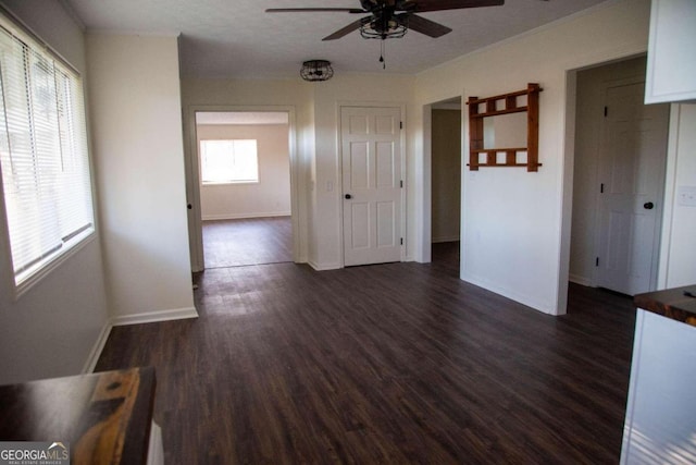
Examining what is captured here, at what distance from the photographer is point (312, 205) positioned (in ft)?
19.8

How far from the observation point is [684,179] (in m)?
2.23

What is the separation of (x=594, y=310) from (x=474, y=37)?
8.55ft

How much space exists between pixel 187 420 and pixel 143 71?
275cm

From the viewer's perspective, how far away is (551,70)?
3842 millimetres

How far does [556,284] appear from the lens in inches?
154

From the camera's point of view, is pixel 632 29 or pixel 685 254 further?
pixel 632 29

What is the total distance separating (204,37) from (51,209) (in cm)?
208

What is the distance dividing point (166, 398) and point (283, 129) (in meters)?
9.57

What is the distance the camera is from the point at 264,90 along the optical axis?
5.91 m

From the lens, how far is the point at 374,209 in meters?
6.07

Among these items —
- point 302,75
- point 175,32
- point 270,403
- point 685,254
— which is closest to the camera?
point 685,254

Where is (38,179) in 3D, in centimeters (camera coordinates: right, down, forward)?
(-158, -27, 241)

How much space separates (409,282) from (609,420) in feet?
9.53

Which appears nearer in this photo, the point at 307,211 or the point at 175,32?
the point at 175,32

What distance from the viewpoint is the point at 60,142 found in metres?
2.89

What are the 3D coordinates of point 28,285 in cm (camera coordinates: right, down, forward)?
(-138, 23, 203)

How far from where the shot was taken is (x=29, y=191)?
2.28 metres

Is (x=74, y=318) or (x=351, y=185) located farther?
(x=351, y=185)

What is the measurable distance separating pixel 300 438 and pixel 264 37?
3209 mm

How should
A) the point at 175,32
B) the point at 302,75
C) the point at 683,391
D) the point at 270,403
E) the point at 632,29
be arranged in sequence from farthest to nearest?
the point at 302,75 → the point at 175,32 → the point at 632,29 → the point at 270,403 → the point at 683,391

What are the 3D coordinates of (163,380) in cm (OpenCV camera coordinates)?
(-114, 91, 290)

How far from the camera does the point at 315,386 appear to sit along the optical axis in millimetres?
2820
